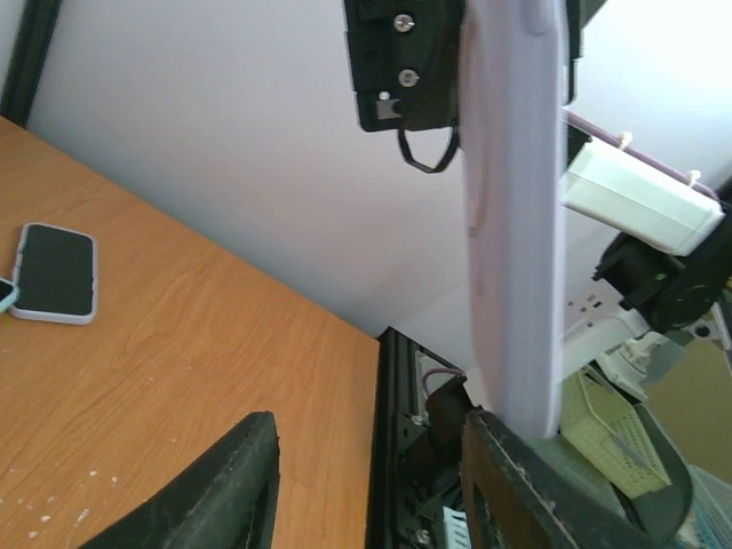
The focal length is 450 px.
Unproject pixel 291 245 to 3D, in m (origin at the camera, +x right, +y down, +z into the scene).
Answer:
(-0.126, -0.054, 0.792)

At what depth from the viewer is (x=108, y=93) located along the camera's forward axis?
2.293 feet

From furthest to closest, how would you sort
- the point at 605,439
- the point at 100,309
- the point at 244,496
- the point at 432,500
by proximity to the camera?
the point at 605,439
the point at 432,500
the point at 100,309
the point at 244,496

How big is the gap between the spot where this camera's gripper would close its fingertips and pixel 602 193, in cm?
31.5

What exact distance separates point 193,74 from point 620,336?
0.676 metres

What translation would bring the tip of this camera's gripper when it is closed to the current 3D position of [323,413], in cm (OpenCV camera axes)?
(-5.2, 14.4, 48.7)

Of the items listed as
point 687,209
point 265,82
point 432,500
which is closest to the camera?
point 687,209

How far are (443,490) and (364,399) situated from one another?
0.168m

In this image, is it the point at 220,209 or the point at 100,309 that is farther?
the point at 220,209

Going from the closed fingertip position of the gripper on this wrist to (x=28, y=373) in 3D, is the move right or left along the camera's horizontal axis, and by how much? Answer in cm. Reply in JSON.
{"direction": "left", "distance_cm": 30.6}

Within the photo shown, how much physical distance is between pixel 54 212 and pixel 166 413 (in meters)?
0.327

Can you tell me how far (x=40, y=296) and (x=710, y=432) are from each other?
293.6 centimetres

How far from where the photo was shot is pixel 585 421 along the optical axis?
0.867 m

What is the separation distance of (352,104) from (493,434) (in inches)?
26.43

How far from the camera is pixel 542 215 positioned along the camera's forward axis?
8.3 cm

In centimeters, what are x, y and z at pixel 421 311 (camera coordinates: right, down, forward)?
(11.0, 6.7, 83.7)

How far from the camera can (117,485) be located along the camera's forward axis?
0.375m

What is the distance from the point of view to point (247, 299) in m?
0.676

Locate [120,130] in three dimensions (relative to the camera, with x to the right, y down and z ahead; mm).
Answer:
(-394, -236, 723)

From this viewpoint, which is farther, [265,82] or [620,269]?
[265,82]

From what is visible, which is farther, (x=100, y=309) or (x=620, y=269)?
(x=100, y=309)

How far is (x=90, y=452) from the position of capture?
0.383 meters

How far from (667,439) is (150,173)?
1.157m

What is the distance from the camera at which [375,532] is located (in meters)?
0.488

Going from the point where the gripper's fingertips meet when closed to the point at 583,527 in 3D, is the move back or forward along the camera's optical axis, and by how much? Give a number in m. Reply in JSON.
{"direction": "back", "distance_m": 0.043}

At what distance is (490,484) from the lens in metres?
0.077

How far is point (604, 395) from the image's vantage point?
1.114 m
